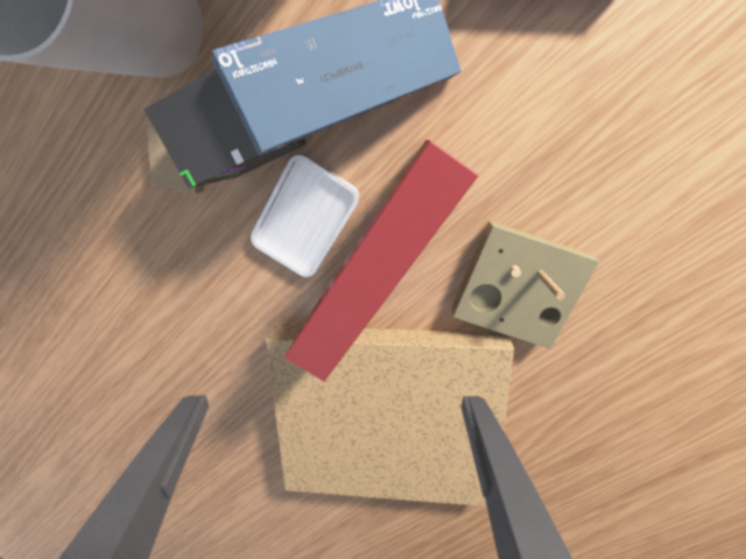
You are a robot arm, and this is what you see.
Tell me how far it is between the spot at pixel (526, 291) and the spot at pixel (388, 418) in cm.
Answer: 17.8
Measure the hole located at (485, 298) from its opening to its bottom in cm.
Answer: 1.1
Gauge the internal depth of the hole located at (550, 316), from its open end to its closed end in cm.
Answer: 1.7
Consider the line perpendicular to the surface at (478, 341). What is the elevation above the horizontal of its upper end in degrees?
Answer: 1
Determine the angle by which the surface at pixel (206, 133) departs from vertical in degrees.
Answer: 90
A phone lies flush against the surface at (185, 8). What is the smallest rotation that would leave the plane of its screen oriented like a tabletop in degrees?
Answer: 85
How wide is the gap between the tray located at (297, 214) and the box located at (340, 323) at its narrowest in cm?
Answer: 1.7
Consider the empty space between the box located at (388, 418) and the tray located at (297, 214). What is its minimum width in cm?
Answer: 5.7
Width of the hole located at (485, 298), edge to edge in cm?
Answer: 2.7
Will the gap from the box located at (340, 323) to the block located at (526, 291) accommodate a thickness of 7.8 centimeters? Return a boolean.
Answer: False
